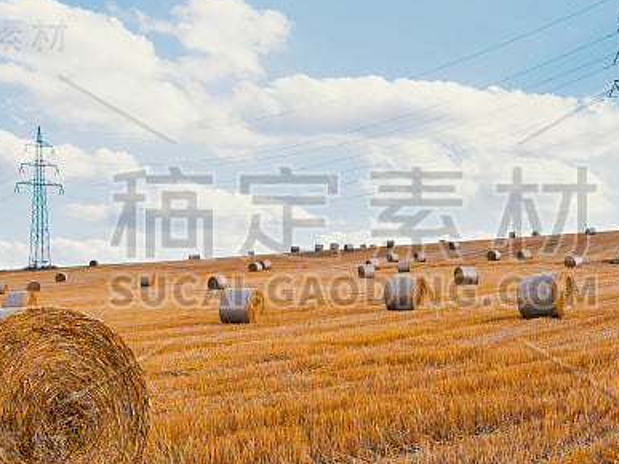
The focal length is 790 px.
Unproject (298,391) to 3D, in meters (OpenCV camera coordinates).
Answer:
(-0.12, 1.81, 8.99)

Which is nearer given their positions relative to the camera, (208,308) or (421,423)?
(421,423)

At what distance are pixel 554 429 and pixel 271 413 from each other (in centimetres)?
263

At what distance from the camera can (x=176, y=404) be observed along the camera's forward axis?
8651 mm

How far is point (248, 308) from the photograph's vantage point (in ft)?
58.9

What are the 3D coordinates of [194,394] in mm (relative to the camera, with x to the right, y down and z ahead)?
(-1322, 1881, 9209)

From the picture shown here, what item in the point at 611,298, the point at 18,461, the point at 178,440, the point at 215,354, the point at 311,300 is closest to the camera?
the point at 18,461

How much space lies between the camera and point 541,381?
8870 mm

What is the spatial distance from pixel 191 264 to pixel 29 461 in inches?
2074

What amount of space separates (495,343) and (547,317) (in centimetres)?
425

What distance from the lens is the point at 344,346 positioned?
1283 centimetres

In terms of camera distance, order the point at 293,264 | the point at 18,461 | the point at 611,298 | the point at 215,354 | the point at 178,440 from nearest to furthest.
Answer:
the point at 18,461 < the point at 178,440 < the point at 215,354 < the point at 611,298 < the point at 293,264

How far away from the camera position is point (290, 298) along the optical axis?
24.7m

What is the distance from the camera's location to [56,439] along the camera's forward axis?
5.97 meters

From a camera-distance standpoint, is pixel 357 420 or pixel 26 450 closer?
pixel 26 450

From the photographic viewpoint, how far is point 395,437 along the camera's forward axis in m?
6.77

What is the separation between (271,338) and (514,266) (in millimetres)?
29218

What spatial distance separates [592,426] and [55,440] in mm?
4494

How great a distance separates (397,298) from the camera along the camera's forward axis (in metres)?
19.7

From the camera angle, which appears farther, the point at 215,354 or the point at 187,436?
the point at 215,354

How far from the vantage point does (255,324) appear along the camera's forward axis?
1777cm

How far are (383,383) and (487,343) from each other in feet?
12.2

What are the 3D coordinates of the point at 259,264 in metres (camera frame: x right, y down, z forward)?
(-3.04, 2.07, 49.31)
